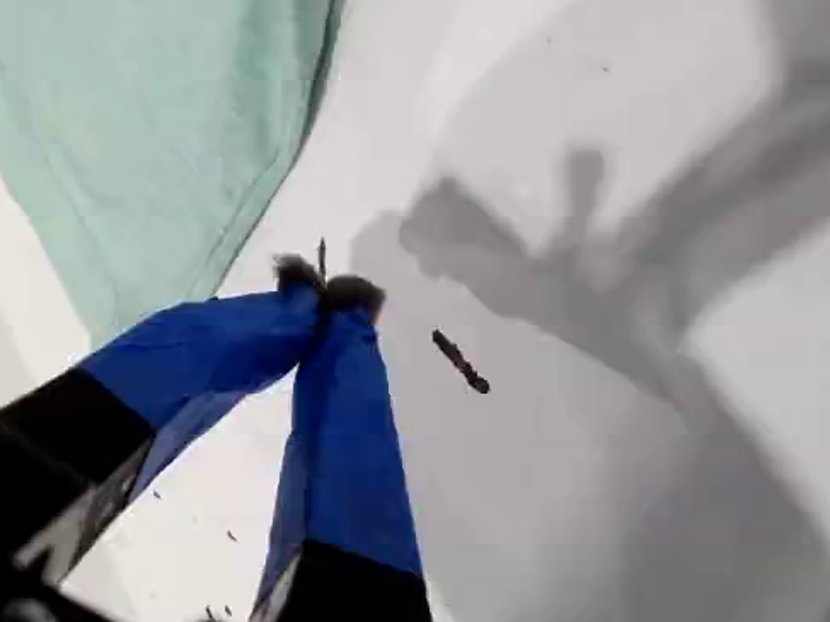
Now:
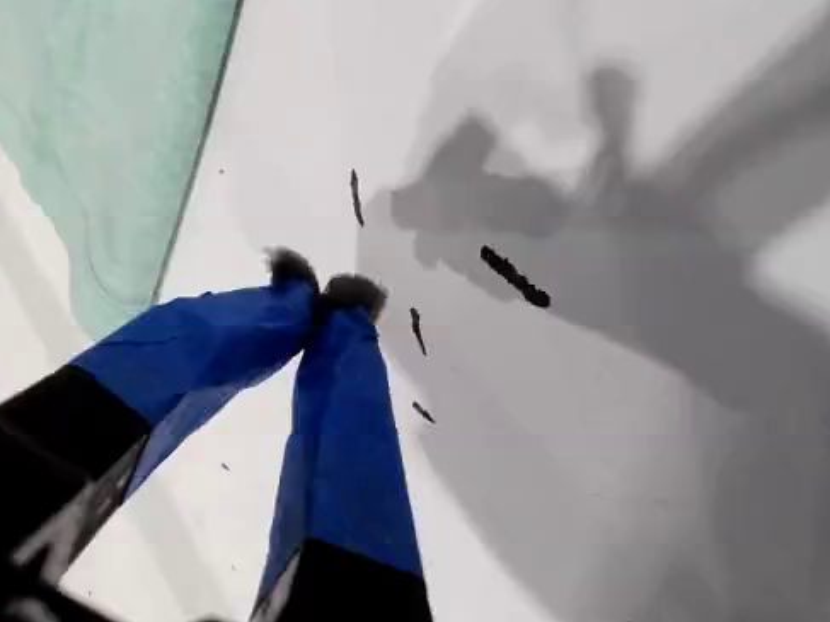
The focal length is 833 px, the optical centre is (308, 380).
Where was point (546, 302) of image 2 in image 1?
[486, 389]
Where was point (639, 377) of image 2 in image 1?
[563, 462]
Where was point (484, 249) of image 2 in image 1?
[436, 333]
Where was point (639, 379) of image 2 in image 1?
[563, 464]
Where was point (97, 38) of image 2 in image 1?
[80, 64]
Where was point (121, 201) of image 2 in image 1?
[83, 222]
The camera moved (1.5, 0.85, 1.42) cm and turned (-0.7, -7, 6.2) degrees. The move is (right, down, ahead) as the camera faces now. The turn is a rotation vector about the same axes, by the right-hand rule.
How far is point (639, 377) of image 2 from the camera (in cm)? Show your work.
In image 1: (563, 462)
Lens distortion: small
Corrected for the turn = (563, 462) rotated by (0.7, 7, -6.2) degrees = (686, 420)
Shift in x = 686 − 639 = 47 px
Pixels from centre = 686 − 308 = 378 px
Depth = (focal length × move right − pixels from centre × move ahead) / shift = (833 × 1.5 − 378 × 1.42) / 47 = (1249.5 − 536.76) / 47 = 712.74 / 47 = 15.2 cm
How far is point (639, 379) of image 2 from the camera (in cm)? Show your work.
In image 1: (563, 464)
Lens distortion: small
Corrected for the turn = (563, 464) rotated by (0.7, 7, -6.2) degrees = (686, 422)
Shift in x = 686 − 639 = 47 px
Pixels from centre = 686 − 308 = 378 px
Depth = (focal length × move right − pixels from centre × move ahead) / shift = (833 × 1.5 − 378 × 1.42) / 47 = (1249.5 − 536.76) / 47 = 712.74 / 47 = 15.2 cm
